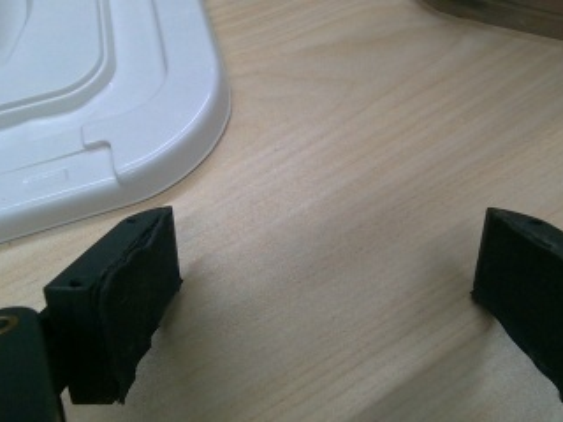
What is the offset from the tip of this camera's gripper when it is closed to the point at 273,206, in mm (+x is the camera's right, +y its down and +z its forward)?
(-16, -9, 2)

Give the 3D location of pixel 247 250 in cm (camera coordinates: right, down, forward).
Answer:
(-1.0, 1.1, 10.9)

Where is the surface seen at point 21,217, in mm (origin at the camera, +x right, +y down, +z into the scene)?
(-72, 2, 107)

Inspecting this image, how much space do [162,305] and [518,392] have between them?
8.6 centimetres

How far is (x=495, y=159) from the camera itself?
12.1 cm

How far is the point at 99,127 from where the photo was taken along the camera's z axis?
0.115 metres

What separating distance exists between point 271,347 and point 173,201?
0.052 meters

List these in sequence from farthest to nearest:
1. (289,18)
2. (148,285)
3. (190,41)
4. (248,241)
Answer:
(289,18) → (190,41) → (248,241) → (148,285)

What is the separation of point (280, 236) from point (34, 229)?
0.232ft

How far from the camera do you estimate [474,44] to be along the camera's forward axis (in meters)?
0.146

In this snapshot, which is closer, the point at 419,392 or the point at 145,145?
the point at 419,392

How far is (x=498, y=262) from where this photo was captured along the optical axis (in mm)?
82

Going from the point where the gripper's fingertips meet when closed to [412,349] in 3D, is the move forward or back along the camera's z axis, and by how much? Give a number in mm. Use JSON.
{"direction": "back", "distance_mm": 18}

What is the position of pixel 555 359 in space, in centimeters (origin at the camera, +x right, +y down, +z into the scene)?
(5.1, 2.8, 6.9)

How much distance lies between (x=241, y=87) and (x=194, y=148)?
0.116 feet

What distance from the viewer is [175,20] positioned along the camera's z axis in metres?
0.138

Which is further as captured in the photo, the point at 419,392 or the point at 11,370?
the point at 419,392

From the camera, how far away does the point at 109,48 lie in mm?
136

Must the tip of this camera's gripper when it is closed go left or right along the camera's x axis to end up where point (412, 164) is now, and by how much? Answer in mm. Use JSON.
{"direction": "right", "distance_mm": 29}

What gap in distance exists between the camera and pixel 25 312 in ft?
0.202

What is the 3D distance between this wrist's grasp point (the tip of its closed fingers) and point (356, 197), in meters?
0.015

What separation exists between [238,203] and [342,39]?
82mm

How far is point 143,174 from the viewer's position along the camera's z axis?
0.111 metres

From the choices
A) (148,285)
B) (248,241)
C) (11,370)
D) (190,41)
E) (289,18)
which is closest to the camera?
(11,370)

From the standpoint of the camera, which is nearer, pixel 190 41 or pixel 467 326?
pixel 467 326

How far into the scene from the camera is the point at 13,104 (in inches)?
4.85

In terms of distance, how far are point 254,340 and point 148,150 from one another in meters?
0.061
